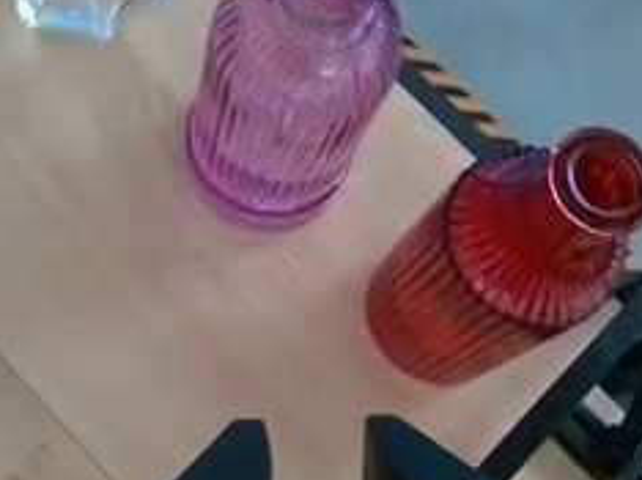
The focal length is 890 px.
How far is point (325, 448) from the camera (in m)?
0.326
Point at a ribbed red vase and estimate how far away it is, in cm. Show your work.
Pixel: (506, 261)
Endpoints: (469, 170), (556, 331)
Apparent size = sqrt((556 - 469)**2 + (331 - 170)**2) = 183 px
True size ~ 5.4 cm
Distance = focal length * true size / apparent size = 890 * 5.4 / 183 = 26.3 cm
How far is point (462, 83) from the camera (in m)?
1.557
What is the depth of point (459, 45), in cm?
157.9
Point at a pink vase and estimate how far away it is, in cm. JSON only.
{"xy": [305, 26], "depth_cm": 25.0}
